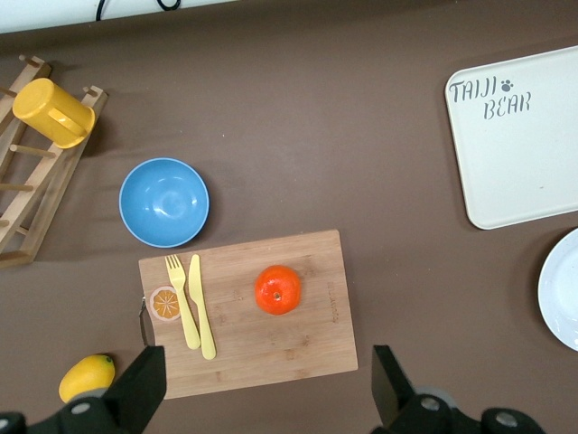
The z-distance from the camera to the orange at (277, 285) is 51 centimetres.
Only counting the approach direction, the cutting board at (264, 348) is forward of the fingertip plane by 40 centimetres.
In the photo, the yellow fork at (175, 268) is found to the left of the gripper.
The yellow fork at (175, 268) has a depth from the camera of 56 centimetres.
In this image, the cutting board at (264, 348) sits on the gripper's left.
